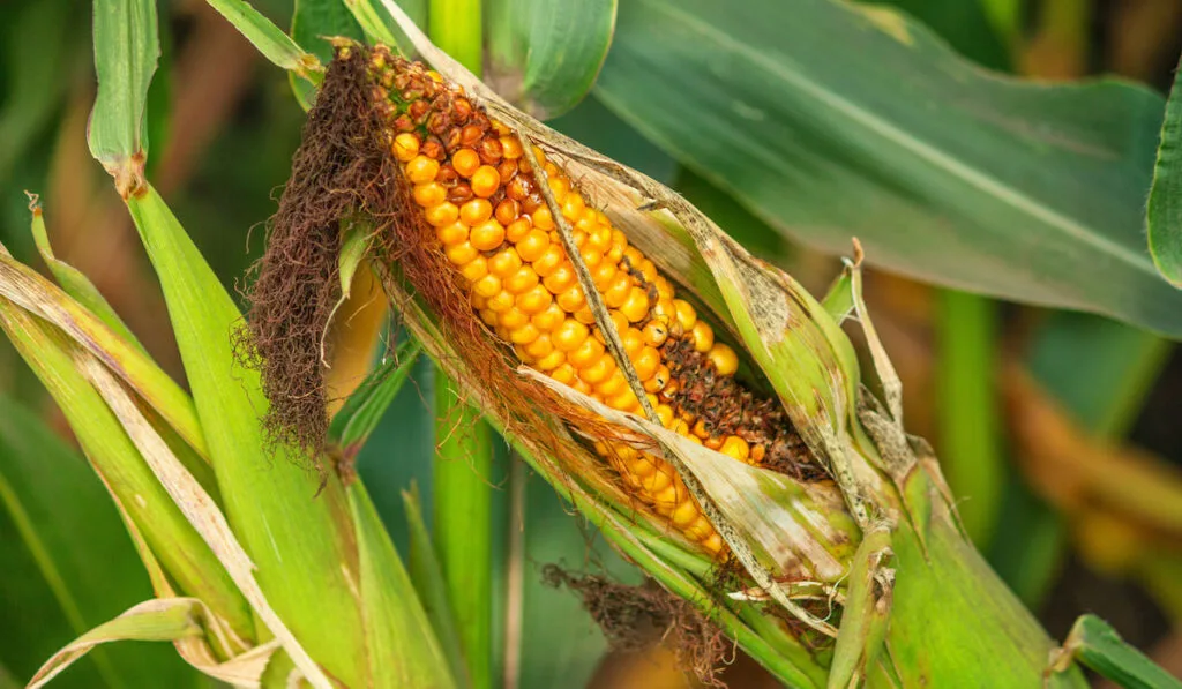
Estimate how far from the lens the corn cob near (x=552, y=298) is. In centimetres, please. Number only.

30.3

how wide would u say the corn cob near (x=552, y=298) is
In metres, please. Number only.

0.041

